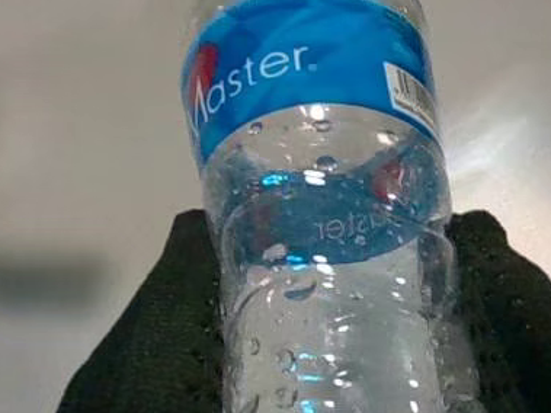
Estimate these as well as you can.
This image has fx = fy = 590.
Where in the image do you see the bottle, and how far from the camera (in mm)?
<317, 178>, 89 millimetres
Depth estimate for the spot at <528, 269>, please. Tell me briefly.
Measured from the camera, the spot at <528, 269> is 81 millimetres away.
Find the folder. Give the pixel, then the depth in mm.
No folder in view, so I can't say.
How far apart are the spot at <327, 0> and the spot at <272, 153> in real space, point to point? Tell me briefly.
Between the spot at <327, 0> and the spot at <272, 153>, the distance is 32 millimetres.
